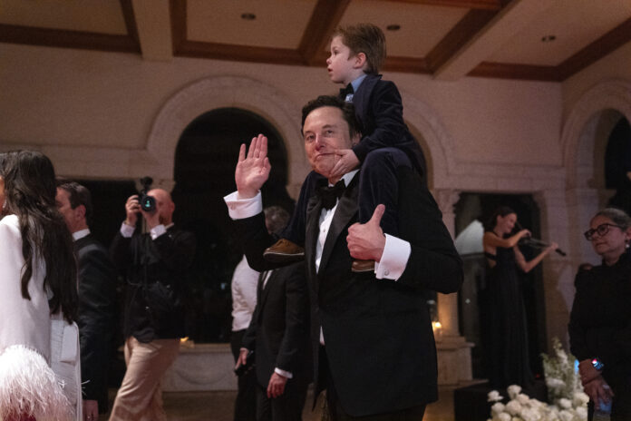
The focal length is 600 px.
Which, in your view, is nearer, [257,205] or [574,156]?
[257,205]

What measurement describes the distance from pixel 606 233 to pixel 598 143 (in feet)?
18.8

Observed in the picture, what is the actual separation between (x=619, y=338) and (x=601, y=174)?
19.7ft

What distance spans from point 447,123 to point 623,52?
2.26 metres

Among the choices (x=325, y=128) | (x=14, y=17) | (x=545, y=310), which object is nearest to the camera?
(x=325, y=128)

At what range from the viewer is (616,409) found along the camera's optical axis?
9.20 ft

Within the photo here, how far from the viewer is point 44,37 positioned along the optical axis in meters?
7.12

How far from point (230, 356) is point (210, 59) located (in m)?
3.71

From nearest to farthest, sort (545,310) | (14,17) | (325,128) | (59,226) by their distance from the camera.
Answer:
(325,128)
(59,226)
(14,17)
(545,310)

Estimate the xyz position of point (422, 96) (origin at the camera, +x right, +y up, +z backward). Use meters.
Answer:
(1.43, 1.53, -8.09)

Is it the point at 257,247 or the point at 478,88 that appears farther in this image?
the point at 478,88

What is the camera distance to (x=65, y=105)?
7234 millimetres

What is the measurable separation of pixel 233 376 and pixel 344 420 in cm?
611

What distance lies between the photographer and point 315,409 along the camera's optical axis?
158 cm

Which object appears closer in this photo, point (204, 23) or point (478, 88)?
point (204, 23)

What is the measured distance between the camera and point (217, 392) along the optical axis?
7.18 meters

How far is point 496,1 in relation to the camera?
243 inches

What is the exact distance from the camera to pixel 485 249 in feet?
20.5

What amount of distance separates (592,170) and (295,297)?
645 cm

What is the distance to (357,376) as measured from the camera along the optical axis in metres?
1.41

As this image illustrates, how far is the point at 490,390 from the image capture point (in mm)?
5113

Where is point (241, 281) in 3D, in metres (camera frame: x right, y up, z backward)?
(-0.52, -0.50, -4.27)

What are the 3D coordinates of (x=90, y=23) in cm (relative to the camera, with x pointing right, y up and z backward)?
(-259, 215, -691)
